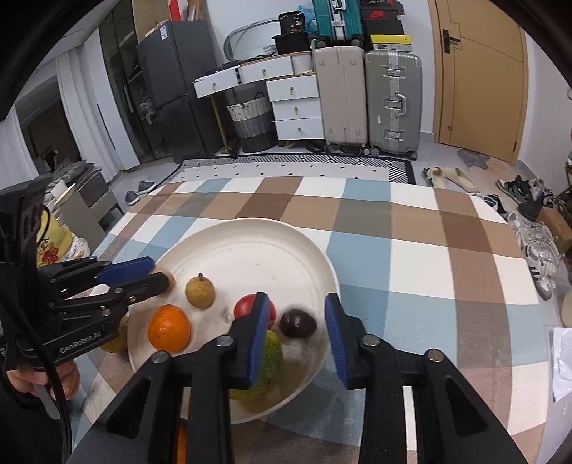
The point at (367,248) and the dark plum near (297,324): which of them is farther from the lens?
The point at (367,248).
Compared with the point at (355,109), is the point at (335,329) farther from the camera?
No.
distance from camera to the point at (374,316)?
Roughly 6.5 in.
